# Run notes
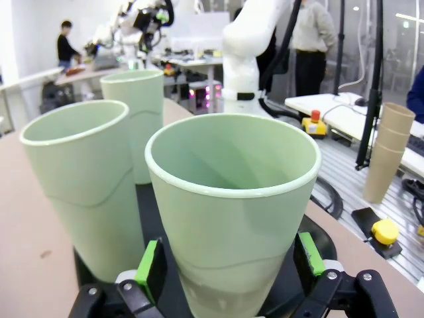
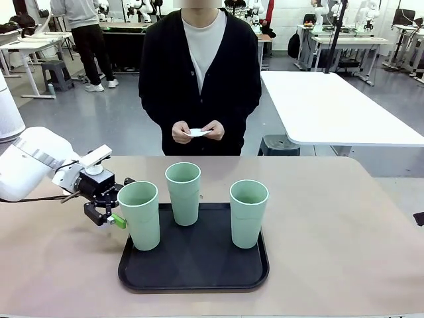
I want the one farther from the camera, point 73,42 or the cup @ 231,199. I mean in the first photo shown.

Point 73,42.

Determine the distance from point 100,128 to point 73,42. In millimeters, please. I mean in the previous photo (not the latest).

4624 millimetres.

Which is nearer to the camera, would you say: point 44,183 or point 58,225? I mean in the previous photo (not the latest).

Point 44,183.

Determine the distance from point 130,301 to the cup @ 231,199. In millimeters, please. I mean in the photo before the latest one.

56 millimetres.

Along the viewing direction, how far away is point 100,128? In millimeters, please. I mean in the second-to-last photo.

131 millimetres.

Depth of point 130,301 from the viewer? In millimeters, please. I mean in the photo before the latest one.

78 millimetres.

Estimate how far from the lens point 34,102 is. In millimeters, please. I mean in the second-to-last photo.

2608 millimetres.

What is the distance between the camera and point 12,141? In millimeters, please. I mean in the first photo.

522 millimetres.

